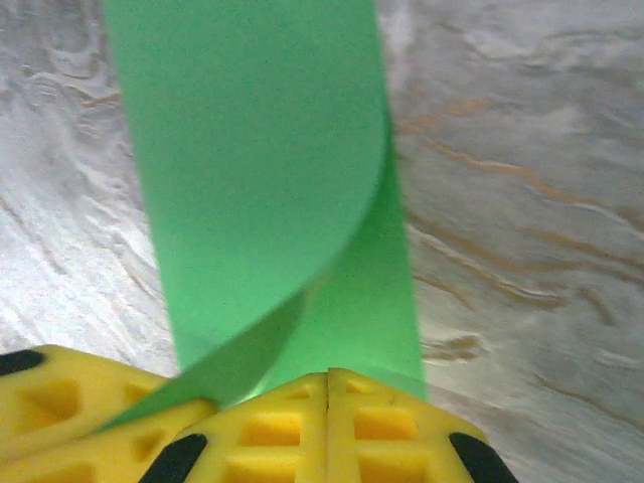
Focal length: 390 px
Between the surface at [622, 252] and the surface at [99, 233], the distance is eight inches.
Between the surface at [55, 64] and the surface at [310, 57], the distance is six inches.
Out of the surface at [519, 125] and the surface at [99, 233], the one further from the camera is the surface at [99, 233].
In camera coordinates, the surface at [533, 315] has a depth of three inches.
The photo places the surface at [55, 64] at a depth of seven inches.
The range from the camera to the surface at [528, 145] is three inches.
The distance between the camera and the surface at [622, 252] comes out to three inches.
The surface at [310, 57] appears at a camera distance of four inches.
